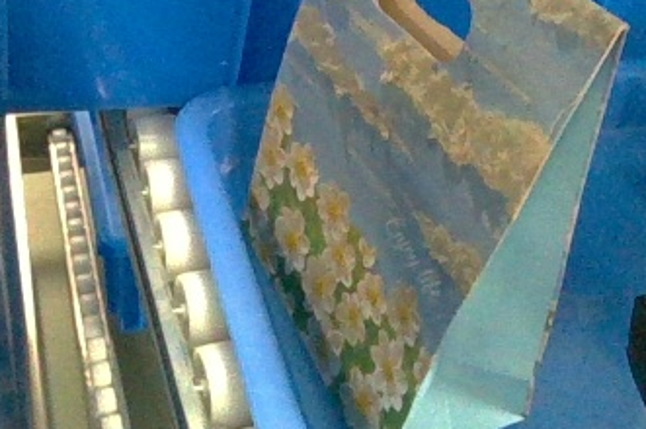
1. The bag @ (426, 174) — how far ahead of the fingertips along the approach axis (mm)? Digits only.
105
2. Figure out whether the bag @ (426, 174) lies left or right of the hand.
right
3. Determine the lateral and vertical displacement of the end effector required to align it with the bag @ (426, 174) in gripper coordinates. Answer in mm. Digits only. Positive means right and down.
[39, 43]
